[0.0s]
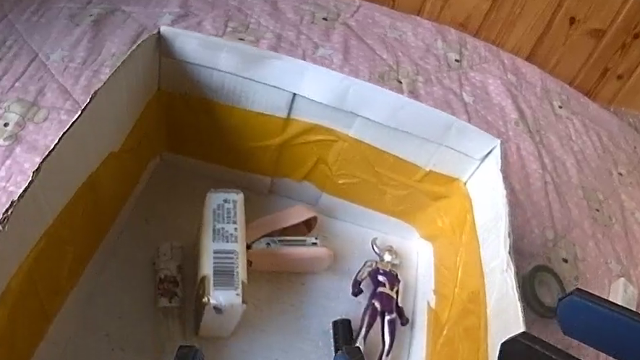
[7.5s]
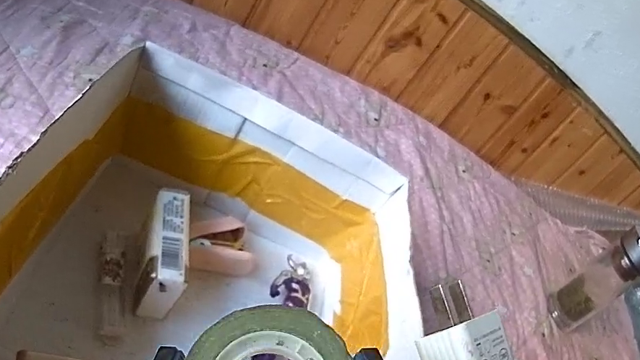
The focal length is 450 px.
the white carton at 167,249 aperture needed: 0.028 m
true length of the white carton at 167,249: 0.089 m
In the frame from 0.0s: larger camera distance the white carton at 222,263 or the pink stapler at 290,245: the pink stapler
